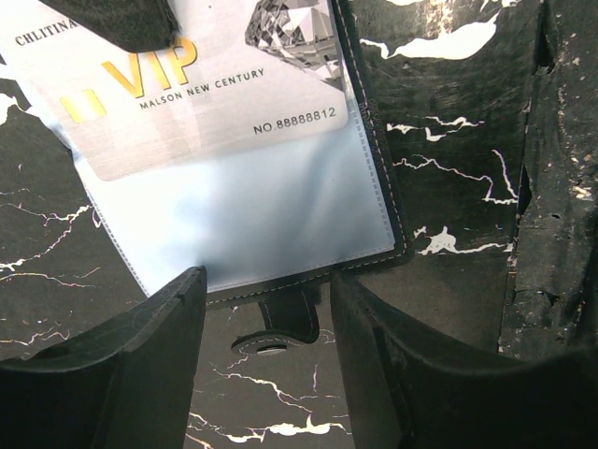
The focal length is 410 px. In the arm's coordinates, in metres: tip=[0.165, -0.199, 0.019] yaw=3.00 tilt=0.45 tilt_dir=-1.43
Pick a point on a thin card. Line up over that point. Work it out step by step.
Thin card: pixel (239, 91)
Going straight down, the gripper lands at: (265, 276)
Offset right in the picture ≈ -0.005 m
Offset up in the picture ≈ 0.066 m
Picture right, in the arm's axes = (cos(yaw), sin(yaw)) = (cos(3.00), sin(3.00)) = (-0.990, 0.141)
Picture up, in the arm's axes = (-sin(yaw), cos(yaw)) = (-0.141, -0.990)
Move = offset right × picture right + offset up × picture up = -0.005 × (-0.990, 0.141) + 0.066 × (-0.141, -0.990) = (-0.004, -0.066) m
Goal = tip + move = (0.165, -0.199) + (-0.004, -0.066) = (0.161, -0.265) m
Length of the move = √((-0.004)² + (-0.066)²) = 0.066 m
Lined up before the move (within 0.02 m)? 0.066 ≥ 0.02, so no
